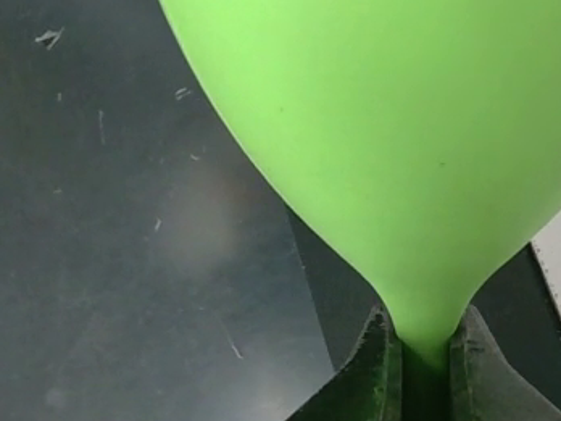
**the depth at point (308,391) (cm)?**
Around 40.3 centimeters

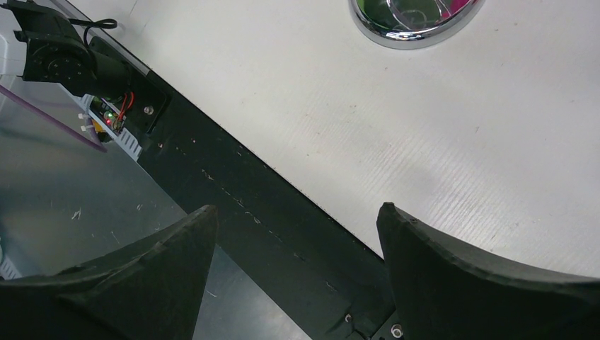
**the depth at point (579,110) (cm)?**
Around 28.2 centimeters

